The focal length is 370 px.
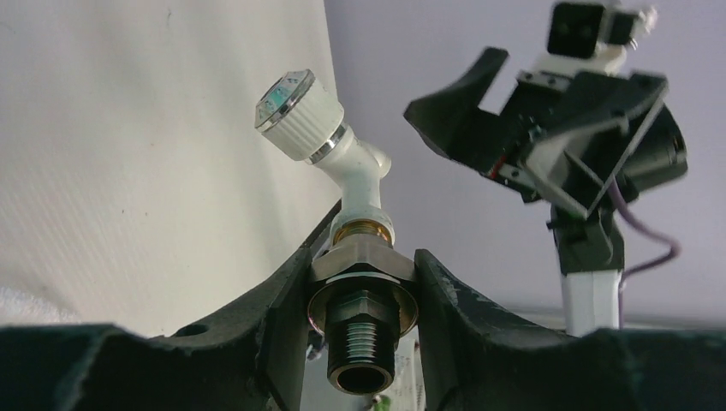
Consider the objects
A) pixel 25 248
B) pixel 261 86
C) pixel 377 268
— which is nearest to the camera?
pixel 377 268

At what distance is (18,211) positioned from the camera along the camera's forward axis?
0.216m

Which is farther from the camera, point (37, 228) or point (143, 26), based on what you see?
point (143, 26)

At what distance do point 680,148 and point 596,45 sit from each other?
4.42 inches

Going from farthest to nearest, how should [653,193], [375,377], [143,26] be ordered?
[653,193] > [143,26] > [375,377]

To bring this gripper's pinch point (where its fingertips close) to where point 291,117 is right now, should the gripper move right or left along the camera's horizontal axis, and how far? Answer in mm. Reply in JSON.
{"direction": "left", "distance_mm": 32}

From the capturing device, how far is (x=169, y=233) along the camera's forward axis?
320 mm

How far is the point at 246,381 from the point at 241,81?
43.4cm

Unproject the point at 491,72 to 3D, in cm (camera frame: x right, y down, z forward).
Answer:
(10.1, -11.0, 30.1)

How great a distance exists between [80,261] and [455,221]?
0.658m

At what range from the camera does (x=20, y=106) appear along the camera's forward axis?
0.216 meters

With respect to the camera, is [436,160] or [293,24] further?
[436,160]

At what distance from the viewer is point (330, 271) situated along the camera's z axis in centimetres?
11.9

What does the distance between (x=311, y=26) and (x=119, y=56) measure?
1.190ft

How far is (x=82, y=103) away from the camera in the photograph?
249 millimetres

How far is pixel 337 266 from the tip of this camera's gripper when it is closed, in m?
0.033

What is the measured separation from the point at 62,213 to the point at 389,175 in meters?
0.599

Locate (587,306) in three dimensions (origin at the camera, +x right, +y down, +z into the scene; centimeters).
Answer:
(23.7, 10.8, 39.7)

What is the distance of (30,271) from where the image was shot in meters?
0.221

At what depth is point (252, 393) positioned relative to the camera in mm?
31

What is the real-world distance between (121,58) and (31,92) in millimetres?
72

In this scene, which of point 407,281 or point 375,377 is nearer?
point 375,377

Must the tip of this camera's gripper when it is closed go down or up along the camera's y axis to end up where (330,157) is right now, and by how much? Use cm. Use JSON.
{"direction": "up", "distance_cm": 4.2}

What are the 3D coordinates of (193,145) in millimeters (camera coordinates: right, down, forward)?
(-165, -57, 345)

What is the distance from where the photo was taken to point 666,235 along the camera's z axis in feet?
2.230

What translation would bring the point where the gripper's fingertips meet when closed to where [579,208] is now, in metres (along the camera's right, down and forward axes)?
(0.136, -0.018, 0.084)

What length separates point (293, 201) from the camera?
0.530 m
